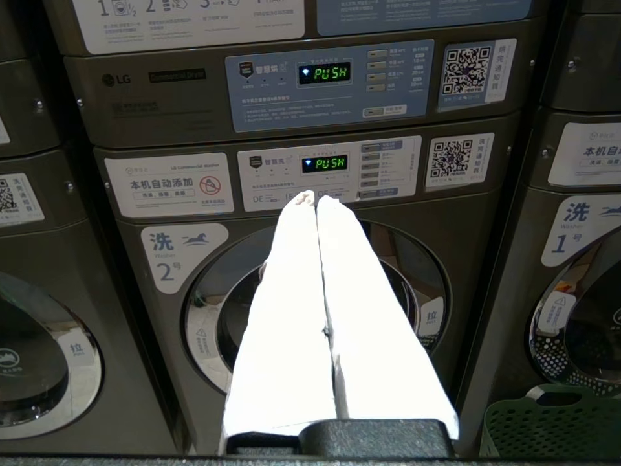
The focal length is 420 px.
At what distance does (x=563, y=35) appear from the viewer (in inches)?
24.90

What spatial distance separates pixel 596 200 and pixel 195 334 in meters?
0.761

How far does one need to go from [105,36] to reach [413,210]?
53.0 centimetres

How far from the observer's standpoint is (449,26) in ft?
1.889

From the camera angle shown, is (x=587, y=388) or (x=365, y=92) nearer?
(x=365, y=92)

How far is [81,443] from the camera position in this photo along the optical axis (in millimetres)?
1001

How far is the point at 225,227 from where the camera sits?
2.308 ft

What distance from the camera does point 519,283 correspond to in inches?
33.72

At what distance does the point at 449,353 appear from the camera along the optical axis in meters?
0.989

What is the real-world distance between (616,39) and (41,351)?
112.1cm

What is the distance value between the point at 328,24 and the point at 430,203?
0.338 meters

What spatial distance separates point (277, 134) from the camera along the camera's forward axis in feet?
2.035

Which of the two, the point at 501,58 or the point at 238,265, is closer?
the point at 501,58

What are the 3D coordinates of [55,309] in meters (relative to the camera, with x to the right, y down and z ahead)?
(-0.492, 0.148, 0.777)

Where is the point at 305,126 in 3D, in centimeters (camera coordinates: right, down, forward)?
(-0.8, -15.4, 61.9)

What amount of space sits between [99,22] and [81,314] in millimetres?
538

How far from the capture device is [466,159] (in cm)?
70.0

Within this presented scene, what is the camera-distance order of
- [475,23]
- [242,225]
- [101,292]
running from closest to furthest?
[475,23]
[242,225]
[101,292]

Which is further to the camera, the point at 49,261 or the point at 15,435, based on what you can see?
the point at 15,435

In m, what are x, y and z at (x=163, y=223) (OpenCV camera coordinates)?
(-0.244, -0.016, 0.690)

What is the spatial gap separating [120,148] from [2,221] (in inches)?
9.91

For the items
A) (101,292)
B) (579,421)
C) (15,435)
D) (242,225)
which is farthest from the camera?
(579,421)

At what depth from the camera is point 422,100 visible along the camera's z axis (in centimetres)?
62.6
